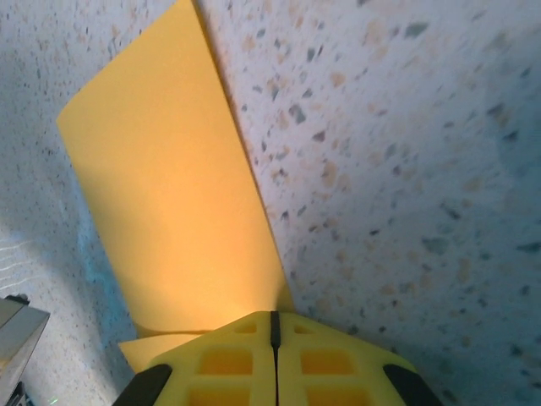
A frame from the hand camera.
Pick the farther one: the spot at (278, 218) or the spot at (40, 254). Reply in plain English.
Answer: Of the spot at (278, 218) and the spot at (40, 254), the one sitting further away is the spot at (40, 254).
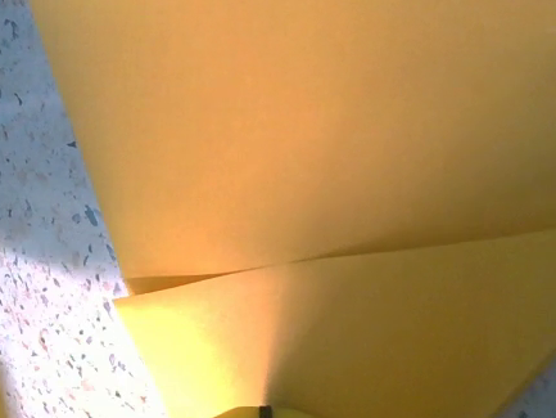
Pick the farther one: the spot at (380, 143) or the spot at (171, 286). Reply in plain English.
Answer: Of the spot at (380, 143) and the spot at (171, 286), the one sitting further away is the spot at (171, 286).
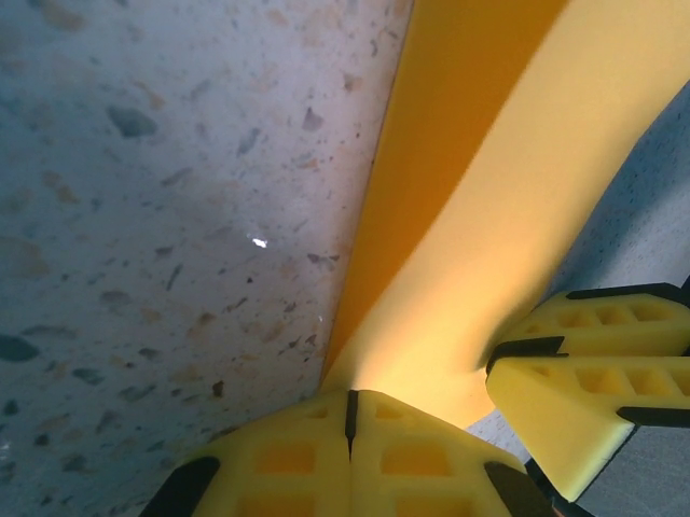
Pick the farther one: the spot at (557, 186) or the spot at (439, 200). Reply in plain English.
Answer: Of the spot at (557, 186) and the spot at (439, 200), the one sitting further away is the spot at (557, 186).
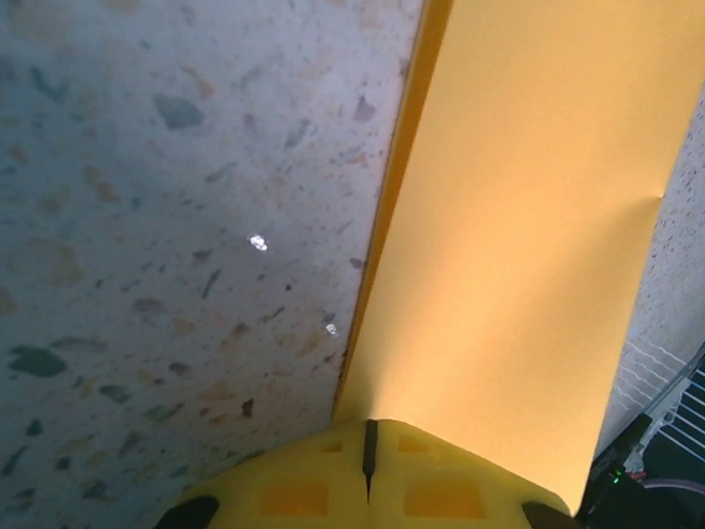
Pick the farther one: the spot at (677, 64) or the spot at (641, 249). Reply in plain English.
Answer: Of the spot at (677, 64) and the spot at (641, 249), the one sitting further away is the spot at (641, 249).
